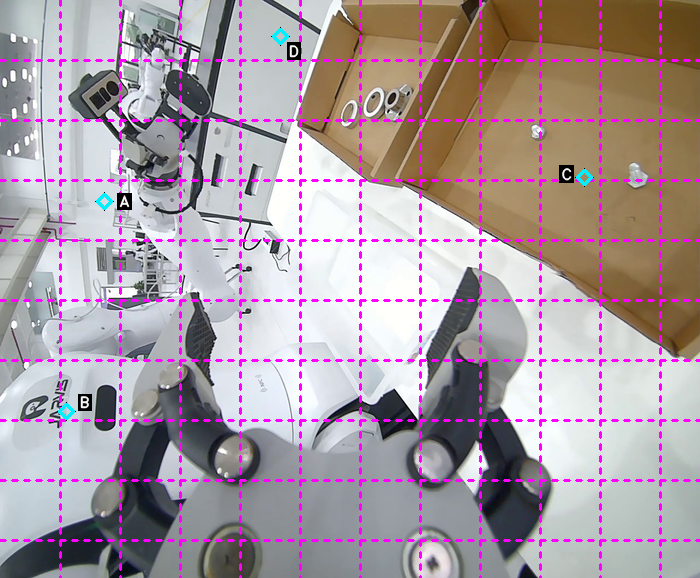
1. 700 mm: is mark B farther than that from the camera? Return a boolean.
false
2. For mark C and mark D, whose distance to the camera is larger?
mark D
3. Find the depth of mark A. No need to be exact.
5036 mm
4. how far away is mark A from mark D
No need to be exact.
6168 mm
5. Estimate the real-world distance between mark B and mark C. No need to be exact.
634 mm
